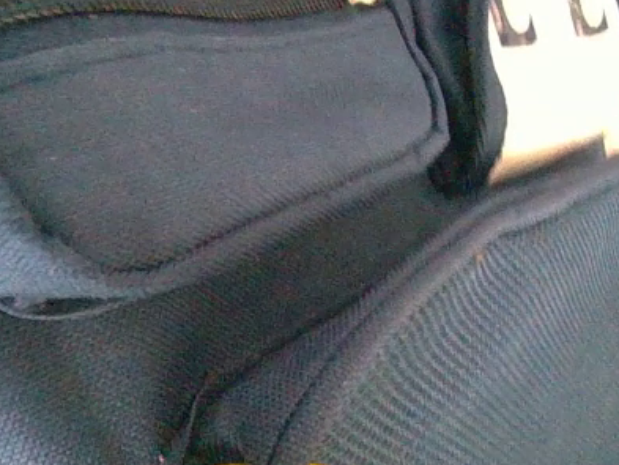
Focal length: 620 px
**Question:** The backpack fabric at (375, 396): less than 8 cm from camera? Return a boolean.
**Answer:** False

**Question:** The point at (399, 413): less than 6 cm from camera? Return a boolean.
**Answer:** False

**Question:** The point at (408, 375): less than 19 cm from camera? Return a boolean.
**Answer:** True

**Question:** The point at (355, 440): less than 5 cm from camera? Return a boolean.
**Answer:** False

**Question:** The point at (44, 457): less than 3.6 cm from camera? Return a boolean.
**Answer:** False

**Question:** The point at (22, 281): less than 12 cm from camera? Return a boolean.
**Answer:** True

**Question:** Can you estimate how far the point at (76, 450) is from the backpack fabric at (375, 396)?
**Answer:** About 4.7 cm.

